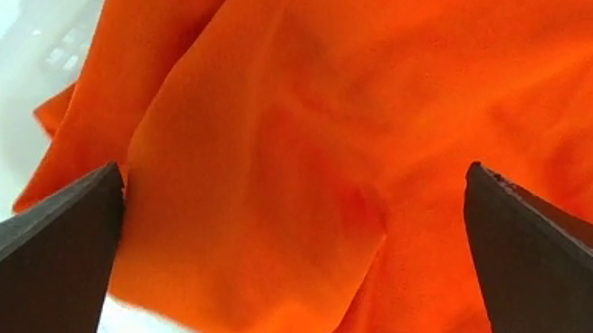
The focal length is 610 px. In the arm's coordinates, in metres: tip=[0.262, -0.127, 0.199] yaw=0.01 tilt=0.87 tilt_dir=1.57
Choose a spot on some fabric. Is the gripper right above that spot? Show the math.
Fabric: pixel (428, 10)
Going straight down, the gripper lands at: (287, 138)
Gap right in the image ≈ 0.045 m
Gap up in the image ≈ 0.050 m
Image right, in the arm's axes = (cos(yaw), sin(yaw)) = (cos(0.01), sin(0.01)) = (1.000, 0.010)
Image up, in the arm's axes = (-sin(yaw), cos(yaw)) = (-0.010, 1.000)
Move = gap right * image right + gap up * image up = 0.045 * (1.000, 0.010) + 0.050 * (-0.010, 1.000) = (0.044, 0.050) m
Target = tip + move = (0.262, -0.127) + (0.044, 0.050) = (0.306, -0.077) m
Length of the move = sqrt(0.044^2 + 0.050^2) = 0.067 m
Lined up (within 0.02 m)? 0.067 >= 0.02, so no
